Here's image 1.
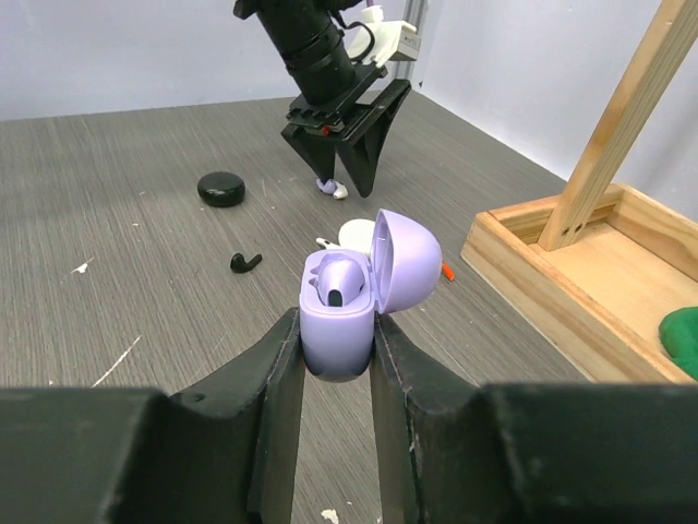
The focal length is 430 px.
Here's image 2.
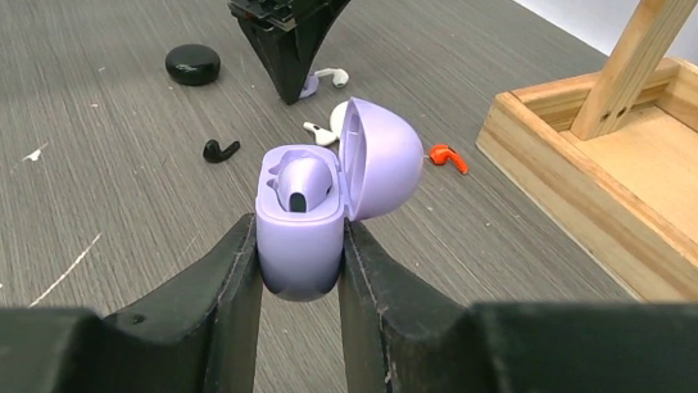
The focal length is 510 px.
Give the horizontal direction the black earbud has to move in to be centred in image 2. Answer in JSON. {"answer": "right"}
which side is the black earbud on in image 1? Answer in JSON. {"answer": "left"}
